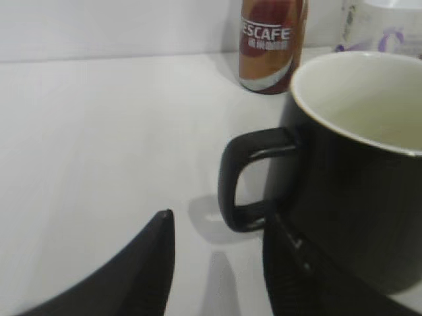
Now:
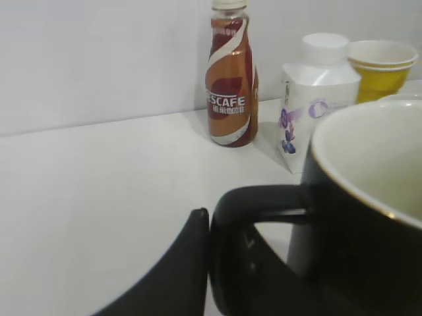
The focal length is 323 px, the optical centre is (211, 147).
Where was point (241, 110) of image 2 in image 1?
[284, 46]
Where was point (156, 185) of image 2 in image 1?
[174, 129]
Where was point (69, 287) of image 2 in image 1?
[61, 236]
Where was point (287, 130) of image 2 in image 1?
hidden
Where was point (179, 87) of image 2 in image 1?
[205, 21]
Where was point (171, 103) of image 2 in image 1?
[194, 41]
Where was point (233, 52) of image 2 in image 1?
out of view
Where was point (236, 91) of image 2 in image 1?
[281, 20]
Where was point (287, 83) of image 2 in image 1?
[352, 8]
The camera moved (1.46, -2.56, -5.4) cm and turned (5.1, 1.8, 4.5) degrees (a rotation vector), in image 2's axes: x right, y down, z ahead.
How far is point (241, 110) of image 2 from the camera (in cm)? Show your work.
Same point in image 1: (284, 46)
Lens distortion: small
Without the rotation = (284, 46) rotated by (-5.1, -1.8, -4.5) degrees = (265, 72)
Disparity in y = 72 − 110 = -38 px
Pixels from centre = 72 − 147 = -75 px
Depth = (focal length × move down − pixels from centre × move ahead) / disparity = (323 × (-2.56) − (-75) × (-5.4)) / (-38) = (-826.88 − 405) / (-38) = -1231.88 / (-38) = 32.4 cm
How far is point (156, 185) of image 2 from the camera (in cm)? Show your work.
Same point in image 1: (174, 129)
Lens distortion: small
Without the rotation = (174, 129) rotated by (-5.1, -1.8, -4.5) degrees = (164, 161)
Disparity in y = 161 − 185 = -24 px
Pixels from centre = 161 − 147 = 14 px
Depth = (focal length × move down − pixels from centre × move ahead) / disparity = (323 × (-2.56) − 14 × (-5.4)) / (-24) = (-826.88 − (-75.6)) / (-24) = -751.28 / (-24) = 31.3 cm
